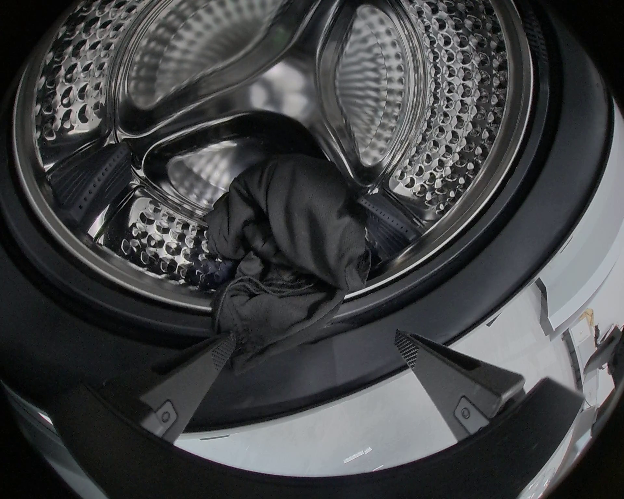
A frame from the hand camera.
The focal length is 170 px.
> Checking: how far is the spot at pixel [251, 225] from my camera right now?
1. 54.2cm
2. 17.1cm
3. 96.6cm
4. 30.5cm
2.
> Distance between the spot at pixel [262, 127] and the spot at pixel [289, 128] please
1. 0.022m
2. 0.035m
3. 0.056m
2.
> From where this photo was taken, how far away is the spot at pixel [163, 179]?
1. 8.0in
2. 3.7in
1.
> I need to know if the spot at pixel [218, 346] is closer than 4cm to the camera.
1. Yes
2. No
2.
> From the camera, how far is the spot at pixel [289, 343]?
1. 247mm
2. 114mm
2.
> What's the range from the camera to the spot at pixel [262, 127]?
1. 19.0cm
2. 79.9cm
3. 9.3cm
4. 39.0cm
1.
